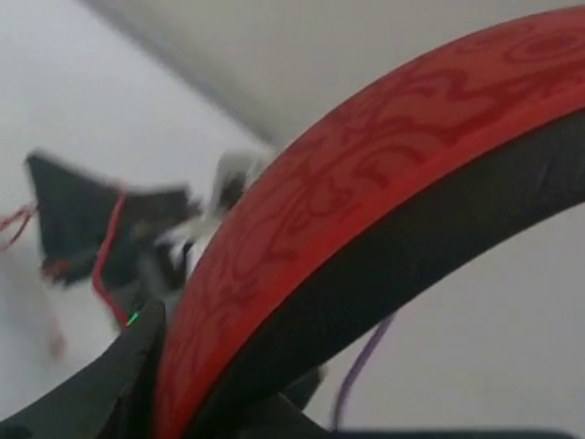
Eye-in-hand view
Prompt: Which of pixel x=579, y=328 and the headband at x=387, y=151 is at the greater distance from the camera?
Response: pixel x=579, y=328

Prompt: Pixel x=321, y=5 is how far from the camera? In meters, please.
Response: It's roughly 0.780 m from the lens.

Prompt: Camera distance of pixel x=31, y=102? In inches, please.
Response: Roughly 24.4 in.

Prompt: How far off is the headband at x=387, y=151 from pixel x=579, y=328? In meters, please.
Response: About 0.818 m, straight-line.

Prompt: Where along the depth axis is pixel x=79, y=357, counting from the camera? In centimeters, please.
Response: Roughly 60.8 cm from the viewpoint.

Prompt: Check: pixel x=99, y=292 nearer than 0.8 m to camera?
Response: Yes.

